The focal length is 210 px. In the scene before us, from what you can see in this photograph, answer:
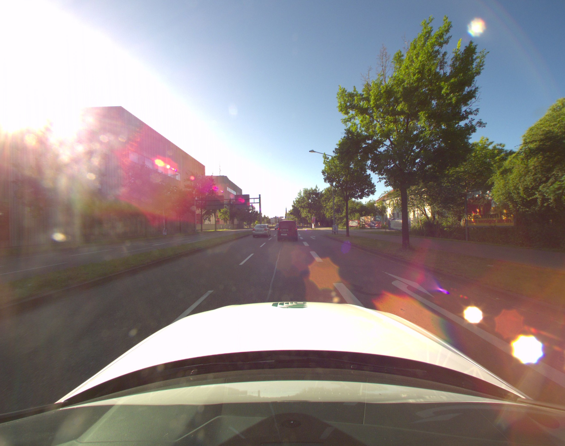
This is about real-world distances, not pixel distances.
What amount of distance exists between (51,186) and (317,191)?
40.8 meters

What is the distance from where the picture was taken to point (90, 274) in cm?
579

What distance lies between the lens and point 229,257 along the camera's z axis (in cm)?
987

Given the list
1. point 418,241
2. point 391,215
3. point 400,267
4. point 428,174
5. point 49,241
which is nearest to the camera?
point 400,267

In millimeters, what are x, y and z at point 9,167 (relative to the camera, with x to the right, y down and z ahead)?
(-27324, -5241, 20822)

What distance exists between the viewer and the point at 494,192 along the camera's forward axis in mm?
12089

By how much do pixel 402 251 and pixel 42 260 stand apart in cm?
1814

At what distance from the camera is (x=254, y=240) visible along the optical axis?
1902cm

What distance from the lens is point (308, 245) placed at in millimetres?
14358

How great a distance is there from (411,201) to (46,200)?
3352 centimetres

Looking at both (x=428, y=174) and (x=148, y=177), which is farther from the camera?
(x=148, y=177)

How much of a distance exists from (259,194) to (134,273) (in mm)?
41067

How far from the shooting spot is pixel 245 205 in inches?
1870

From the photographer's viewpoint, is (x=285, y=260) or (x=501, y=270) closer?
(x=501, y=270)

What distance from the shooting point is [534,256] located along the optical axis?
24.4 feet

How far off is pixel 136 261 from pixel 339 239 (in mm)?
14063

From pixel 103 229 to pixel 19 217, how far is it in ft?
33.2

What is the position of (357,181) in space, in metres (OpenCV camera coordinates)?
(6.07, -3.37, 18.05)

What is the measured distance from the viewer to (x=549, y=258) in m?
7.06

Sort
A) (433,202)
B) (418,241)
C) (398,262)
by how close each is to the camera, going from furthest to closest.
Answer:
(433,202)
(418,241)
(398,262)

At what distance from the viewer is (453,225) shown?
19.6 meters

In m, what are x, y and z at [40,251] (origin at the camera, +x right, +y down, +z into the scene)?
(-18.81, 2.27, 16.16)

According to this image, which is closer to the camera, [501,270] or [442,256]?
[501,270]
